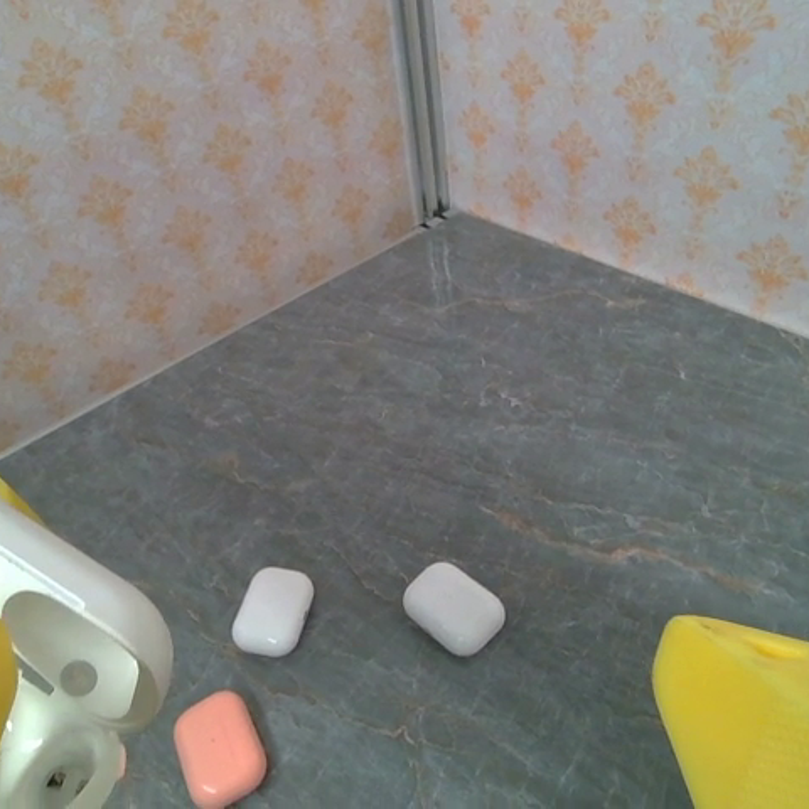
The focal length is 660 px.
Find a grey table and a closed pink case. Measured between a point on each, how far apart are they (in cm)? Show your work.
Grey table: pixel (545, 407), depth ≈ 54.1 cm
Closed pink case: pixel (219, 749), depth ≈ 36.5 cm
Offset across the image ≈ 30.3 cm
Depth offset = 54.1 - 36.5 = 17.6 cm
Straight-line distance = √(offset across the image² + depth offset²) = √(30.3² + 17.6²) = 35.0 cm
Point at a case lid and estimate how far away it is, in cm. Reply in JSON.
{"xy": [7, 582], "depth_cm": 10.1}
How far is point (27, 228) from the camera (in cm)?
63.6
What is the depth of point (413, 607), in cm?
41.1
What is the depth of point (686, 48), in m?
0.54
